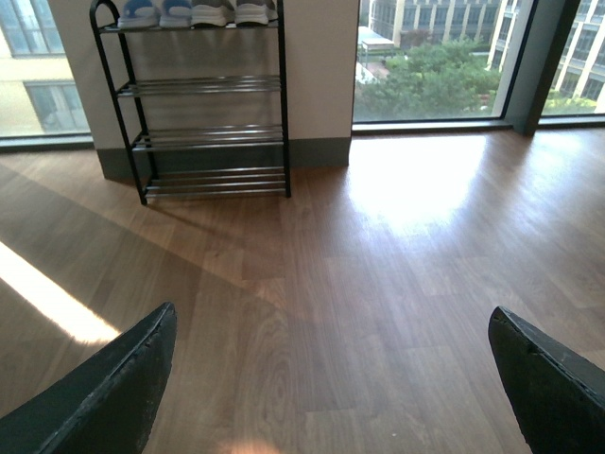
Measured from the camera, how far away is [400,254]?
0.99 metres

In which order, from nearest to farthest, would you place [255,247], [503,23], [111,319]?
[111,319] → [255,247] → [503,23]

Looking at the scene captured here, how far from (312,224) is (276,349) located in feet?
1.50

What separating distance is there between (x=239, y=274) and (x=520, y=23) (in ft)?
5.03

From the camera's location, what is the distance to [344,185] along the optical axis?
51.64 inches

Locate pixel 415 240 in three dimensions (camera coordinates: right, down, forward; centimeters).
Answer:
(31.3, 2.5, 104.6)

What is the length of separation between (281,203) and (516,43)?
1240 millimetres

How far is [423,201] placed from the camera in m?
1.22

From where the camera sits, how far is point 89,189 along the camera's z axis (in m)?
1.29

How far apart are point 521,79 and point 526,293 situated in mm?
1172

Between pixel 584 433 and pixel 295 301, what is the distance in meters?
0.80

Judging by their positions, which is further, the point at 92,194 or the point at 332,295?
the point at 92,194

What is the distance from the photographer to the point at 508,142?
5.391 feet

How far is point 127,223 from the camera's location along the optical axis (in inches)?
43.85

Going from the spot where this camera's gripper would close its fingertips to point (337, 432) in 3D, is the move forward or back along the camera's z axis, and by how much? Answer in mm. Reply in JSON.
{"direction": "forward", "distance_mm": 508}

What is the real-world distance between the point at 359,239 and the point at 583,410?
98.5 centimetres

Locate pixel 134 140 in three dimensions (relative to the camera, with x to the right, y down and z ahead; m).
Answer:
(-0.565, -0.307, 1.260)

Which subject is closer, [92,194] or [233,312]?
[233,312]

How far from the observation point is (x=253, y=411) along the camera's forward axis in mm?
638

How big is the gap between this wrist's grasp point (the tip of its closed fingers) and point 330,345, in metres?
0.68

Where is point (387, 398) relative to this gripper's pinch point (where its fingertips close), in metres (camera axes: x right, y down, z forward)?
(0.140, 0.271, 0.557)

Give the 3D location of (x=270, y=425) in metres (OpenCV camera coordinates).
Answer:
(-0.053, 0.321, 0.620)

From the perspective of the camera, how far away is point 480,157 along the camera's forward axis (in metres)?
1.52

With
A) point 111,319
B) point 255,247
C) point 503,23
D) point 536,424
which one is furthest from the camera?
point 503,23

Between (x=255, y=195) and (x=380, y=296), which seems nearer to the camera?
(x=380, y=296)

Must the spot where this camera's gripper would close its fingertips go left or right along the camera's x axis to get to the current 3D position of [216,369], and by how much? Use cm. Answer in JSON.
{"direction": "left", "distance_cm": 17.2}

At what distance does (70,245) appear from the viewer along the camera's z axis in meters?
1.03
